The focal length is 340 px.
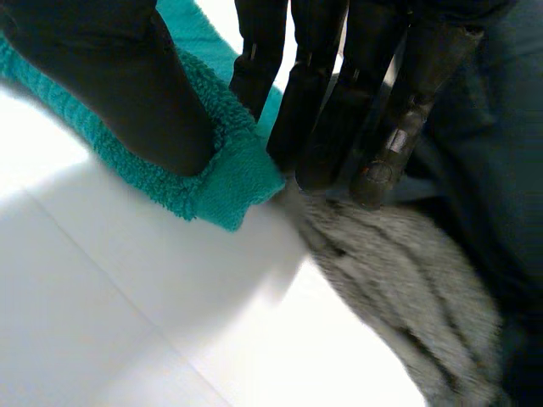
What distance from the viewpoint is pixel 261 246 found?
0.17 meters

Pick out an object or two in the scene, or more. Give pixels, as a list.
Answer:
- grey fleecy cloth (399, 280)

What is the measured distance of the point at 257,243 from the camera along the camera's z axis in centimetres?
16.7
